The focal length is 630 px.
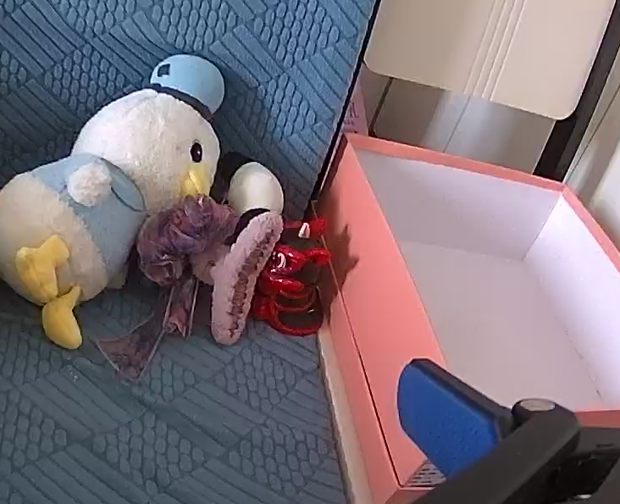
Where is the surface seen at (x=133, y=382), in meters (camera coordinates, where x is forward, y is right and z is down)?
(0.449, -0.128, 0.097)

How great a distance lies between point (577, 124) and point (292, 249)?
1.230ft

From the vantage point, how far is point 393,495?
15.60 inches

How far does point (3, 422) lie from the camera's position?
1.269 feet

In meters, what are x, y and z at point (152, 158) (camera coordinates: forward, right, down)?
(0.461, -0.116, -0.070)

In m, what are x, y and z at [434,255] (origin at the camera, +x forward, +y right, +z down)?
(0.694, 0.138, 0.004)

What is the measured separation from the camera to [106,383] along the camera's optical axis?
0.440m

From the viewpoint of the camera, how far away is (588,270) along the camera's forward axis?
2.199 ft

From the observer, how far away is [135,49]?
507 mm

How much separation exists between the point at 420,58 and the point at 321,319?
0.270m

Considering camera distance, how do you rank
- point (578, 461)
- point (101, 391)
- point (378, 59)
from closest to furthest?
point (578, 461), point (101, 391), point (378, 59)

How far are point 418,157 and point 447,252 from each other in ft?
0.425

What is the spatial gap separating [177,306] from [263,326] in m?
0.079

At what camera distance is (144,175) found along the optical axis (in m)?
0.462

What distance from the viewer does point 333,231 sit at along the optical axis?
1.901ft

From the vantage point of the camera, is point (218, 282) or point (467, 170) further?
point (467, 170)

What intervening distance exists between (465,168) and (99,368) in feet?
1.338

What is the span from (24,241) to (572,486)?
0.423m

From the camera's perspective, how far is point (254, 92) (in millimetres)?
549

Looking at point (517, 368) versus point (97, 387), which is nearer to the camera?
point (97, 387)

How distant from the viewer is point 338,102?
56.6cm

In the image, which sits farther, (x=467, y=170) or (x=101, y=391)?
(x=467, y=170)

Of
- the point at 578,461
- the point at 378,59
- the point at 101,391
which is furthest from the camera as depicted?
the point at 378,59
